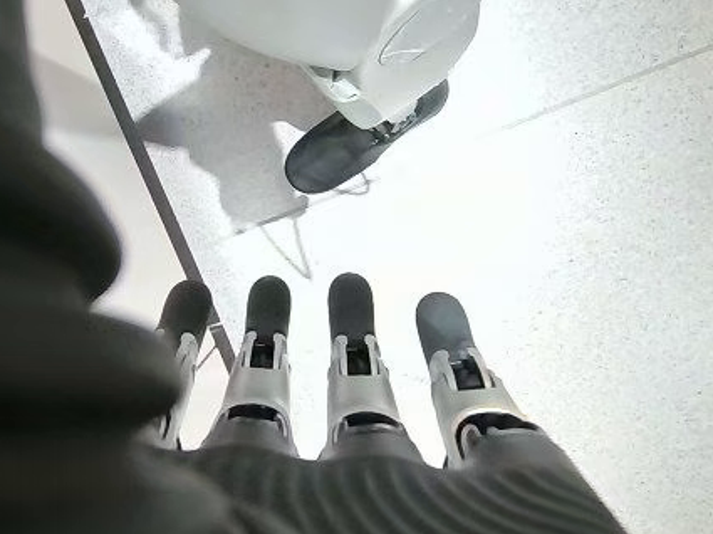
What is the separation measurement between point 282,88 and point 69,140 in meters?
0.22

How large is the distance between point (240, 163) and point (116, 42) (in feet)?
0.57

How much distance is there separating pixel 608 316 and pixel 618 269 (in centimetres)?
4.8

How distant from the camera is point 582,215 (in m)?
0.54

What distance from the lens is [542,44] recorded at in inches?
20.53

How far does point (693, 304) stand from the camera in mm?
555

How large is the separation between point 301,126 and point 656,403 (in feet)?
1.54

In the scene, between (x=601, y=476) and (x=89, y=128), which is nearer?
(x=89, y=128)

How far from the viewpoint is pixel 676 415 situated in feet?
1.86

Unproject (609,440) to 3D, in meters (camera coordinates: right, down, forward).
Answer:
(0.268, 0.188, 0.571)

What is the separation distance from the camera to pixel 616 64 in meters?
0.53

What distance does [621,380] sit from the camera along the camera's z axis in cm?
56.3

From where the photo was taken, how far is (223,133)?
514 mm

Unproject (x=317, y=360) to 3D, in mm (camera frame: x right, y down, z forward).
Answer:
(-43, 105, 552)

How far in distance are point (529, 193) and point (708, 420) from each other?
305 millimetres

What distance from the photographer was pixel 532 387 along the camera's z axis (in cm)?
56.2

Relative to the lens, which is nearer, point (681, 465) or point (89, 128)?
point (89, 128)

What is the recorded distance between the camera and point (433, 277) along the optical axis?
0.55 m

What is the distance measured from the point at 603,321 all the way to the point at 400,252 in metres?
0.22

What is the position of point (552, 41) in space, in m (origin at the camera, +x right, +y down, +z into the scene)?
(0.179, -0.209, 0.521)
